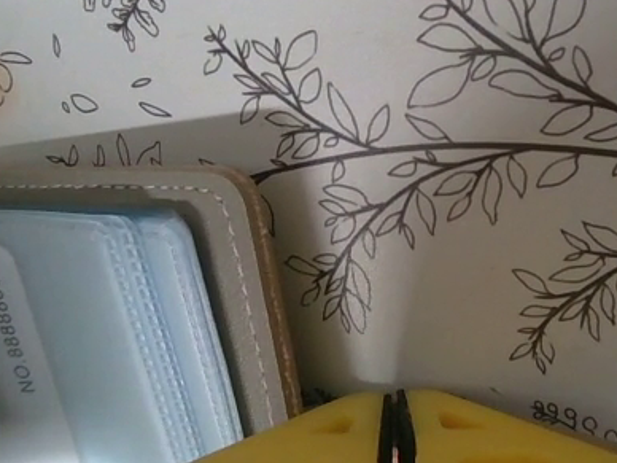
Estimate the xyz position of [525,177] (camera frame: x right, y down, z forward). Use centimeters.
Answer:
(2.7, -0.7, 7.4)

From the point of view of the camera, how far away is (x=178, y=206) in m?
0.090

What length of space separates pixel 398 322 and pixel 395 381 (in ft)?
0.034

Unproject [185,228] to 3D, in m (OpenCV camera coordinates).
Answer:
(-0.017, -0.001, 0.089)

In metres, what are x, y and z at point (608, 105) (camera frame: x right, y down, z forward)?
(0.034, -0.014, 0.066)

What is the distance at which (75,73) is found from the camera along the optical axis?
0.102 m

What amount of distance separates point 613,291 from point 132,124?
74 millimetres

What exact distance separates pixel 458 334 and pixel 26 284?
72 millimetres

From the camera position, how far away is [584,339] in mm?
78

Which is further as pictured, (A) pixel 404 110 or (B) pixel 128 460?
(B) pixel 128 460

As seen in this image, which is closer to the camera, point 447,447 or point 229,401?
point 447,447

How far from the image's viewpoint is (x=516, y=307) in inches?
3.20

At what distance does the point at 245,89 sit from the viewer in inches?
3.47

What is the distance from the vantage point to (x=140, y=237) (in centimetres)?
9.3

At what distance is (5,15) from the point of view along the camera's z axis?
0.104m

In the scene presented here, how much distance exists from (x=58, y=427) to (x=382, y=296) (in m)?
0.070

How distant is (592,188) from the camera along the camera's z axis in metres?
0.071

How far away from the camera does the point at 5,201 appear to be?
105 mm

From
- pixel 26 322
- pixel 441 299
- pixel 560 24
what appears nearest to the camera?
pixel 560 24

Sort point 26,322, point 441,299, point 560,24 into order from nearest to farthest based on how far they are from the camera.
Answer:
point 560,24, point 441,299, point 26,322

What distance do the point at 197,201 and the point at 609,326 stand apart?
2.26 inches

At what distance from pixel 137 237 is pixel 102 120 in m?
0.022
